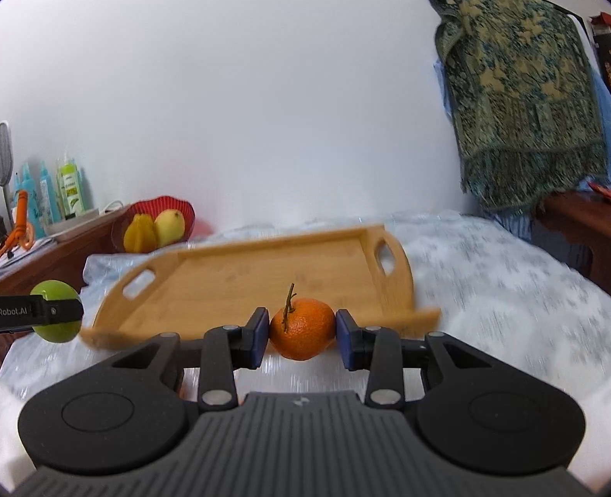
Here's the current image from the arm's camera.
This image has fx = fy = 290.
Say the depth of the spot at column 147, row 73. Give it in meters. ~0.624 m.
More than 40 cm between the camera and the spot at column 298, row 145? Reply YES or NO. YES.
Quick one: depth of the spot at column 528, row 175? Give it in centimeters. ~53.0 cm.
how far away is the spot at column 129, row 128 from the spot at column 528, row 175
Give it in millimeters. ~1087 mm.
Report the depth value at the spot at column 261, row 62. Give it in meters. ~0.620 m.
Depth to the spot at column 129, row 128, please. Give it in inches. ~26.8 in.
